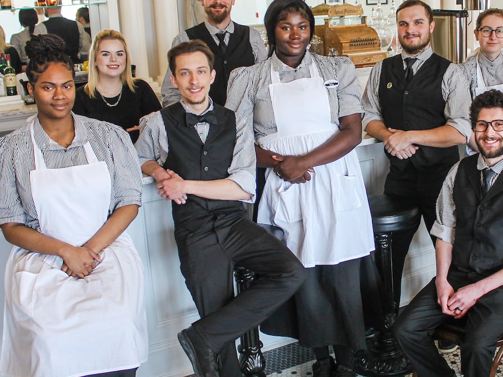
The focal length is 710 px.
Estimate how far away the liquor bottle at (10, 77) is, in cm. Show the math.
Opposite edges: (4, 54), (13, 95)
True size ≈ 27.2 cm
Apparent size = √((13 - 4)² + (95 - 54)²) = 42 px
Depth = focal length · true size / apparent size = 710 · 27.2 / 42 = 459.8 cm
